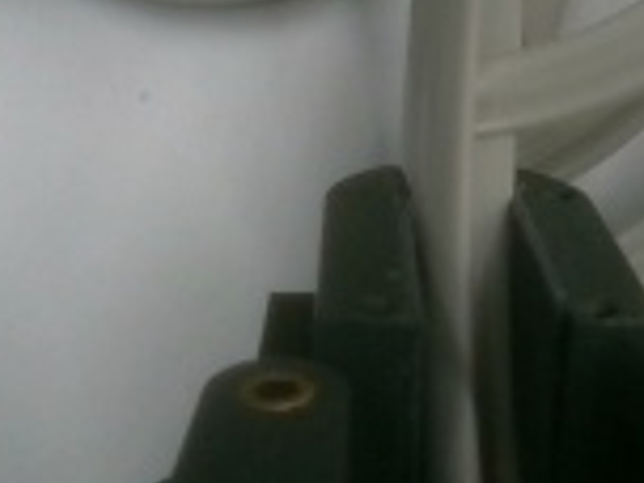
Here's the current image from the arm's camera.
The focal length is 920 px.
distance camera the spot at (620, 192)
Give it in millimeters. The spot at (620, 192) sits about 142 millimeters away.
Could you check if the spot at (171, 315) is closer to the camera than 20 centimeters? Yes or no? yes
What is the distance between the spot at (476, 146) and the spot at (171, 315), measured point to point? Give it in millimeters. They're about 53 millimeters apart.
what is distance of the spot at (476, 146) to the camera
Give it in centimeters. Maybe 9.0 centimeters.
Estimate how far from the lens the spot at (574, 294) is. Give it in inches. I'd say 2.9 inches.
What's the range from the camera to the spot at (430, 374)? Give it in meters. Looks like 0.084 meters.
